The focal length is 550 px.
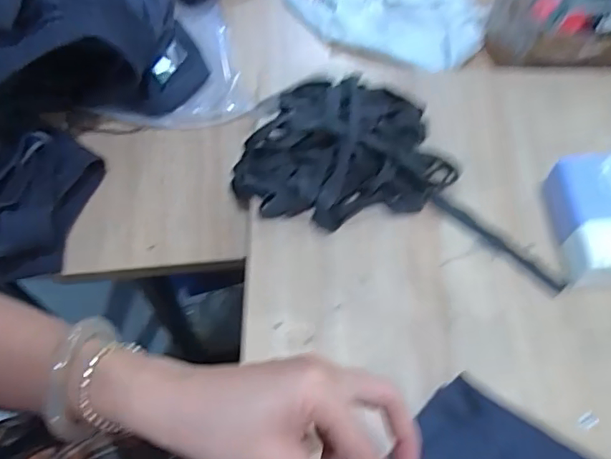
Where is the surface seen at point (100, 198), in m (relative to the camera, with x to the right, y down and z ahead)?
(-0.232, -0.035, 0.617)

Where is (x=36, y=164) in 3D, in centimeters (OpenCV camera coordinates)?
(-27.5, -6.6, 55.7)

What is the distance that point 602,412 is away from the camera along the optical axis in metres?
0.473

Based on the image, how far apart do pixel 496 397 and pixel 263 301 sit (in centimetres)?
22.6

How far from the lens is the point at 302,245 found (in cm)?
54.8

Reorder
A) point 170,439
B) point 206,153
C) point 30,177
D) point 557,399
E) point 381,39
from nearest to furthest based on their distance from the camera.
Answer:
point 170,439 → point 557,399 → point 30,177 → point 206,153 → point 381,39

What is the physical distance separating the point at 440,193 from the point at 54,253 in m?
0.403

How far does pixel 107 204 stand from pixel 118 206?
0.043 feet

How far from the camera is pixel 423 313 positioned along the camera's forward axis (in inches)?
20.20

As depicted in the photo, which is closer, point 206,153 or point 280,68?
point 206,153

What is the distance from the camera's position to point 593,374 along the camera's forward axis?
1.607ft

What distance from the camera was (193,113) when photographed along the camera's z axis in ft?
2.176

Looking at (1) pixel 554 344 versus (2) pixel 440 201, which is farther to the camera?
(2) pixel 440 201

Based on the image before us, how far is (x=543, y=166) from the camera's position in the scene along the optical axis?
1.929 feet

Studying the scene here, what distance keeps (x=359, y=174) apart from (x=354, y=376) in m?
0.284

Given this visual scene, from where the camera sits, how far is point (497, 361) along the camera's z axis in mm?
494

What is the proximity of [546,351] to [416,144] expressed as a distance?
0.239 meters

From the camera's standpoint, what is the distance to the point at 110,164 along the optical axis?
631 mm

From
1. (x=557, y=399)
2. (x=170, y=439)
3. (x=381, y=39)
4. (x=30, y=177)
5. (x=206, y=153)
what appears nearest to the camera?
(x=170, y=439)

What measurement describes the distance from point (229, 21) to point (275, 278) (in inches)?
16.23

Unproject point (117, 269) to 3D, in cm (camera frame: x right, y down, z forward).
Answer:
(-19.9, 4.2, 57.8)

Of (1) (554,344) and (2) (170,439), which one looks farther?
(1) (554,344)

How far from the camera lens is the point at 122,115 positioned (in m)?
0.665
